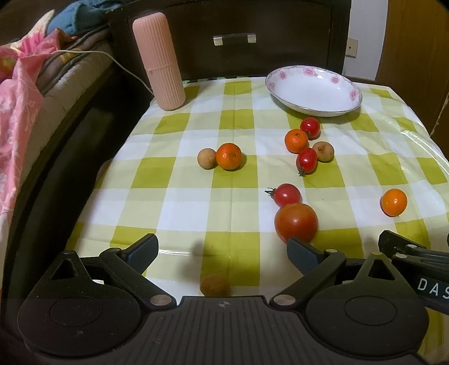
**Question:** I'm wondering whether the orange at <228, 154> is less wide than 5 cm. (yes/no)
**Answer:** Yes

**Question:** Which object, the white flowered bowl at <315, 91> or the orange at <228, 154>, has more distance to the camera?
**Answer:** The white flowered bowl is more distant.

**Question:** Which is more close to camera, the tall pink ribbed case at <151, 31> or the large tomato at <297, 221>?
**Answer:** It looks like the large tomato is nearer.

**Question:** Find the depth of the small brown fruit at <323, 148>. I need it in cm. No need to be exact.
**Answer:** 25 cm, roughly.

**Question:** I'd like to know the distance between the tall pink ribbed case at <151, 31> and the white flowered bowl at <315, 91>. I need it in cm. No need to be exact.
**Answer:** Estimated: 32 cm.

